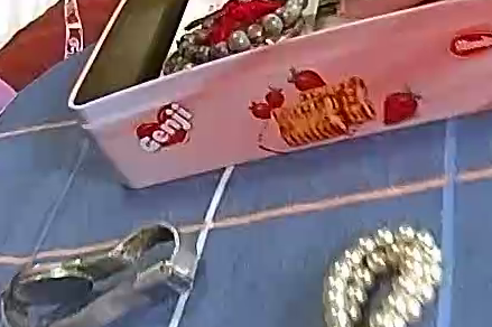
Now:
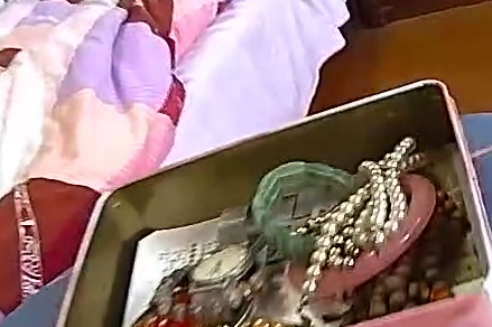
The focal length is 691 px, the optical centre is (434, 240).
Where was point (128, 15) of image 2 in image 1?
out of view
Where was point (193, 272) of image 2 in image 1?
[242, 5]
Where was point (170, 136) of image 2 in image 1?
out of view
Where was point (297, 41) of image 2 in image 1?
out of view
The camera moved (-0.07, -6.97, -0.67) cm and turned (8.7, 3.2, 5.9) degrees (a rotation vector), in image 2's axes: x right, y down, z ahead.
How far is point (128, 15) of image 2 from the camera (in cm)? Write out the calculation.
In image 1: out of view, so can't triangulate
Estimated depth: about 98.2 cm
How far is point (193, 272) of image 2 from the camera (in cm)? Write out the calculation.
In image 1: (242, 5)
Lens distortion: too large to triangulate
Estimated depth: about 31.8 cm
